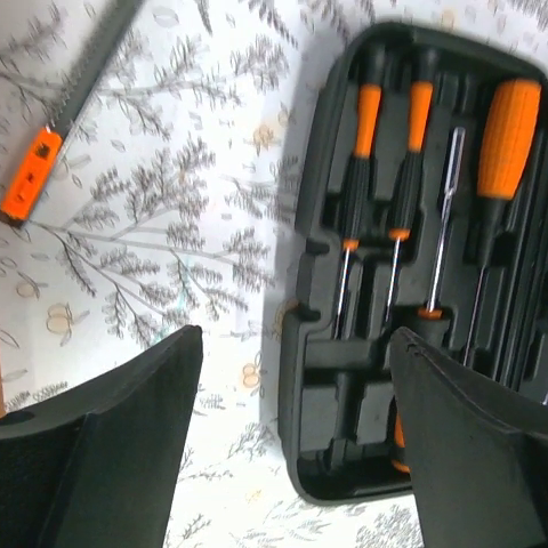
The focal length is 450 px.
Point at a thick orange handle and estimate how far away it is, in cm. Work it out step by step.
Location: (22, 196)
Endpoints: (11, 218), (54, 132)
Apparent size = √((54 − 11)² + (218 − 132)²) = 96 px
Physical size ≈ 3.9 cm
Depth = focal length × physical size ÷ apparent size = 450 × 3.9 ÷ 96 = 18.3 cm
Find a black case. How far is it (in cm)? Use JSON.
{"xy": [337, 391], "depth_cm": 24.0}
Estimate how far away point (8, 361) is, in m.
0.20
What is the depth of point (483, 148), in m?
0.25
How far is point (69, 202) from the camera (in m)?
0.19
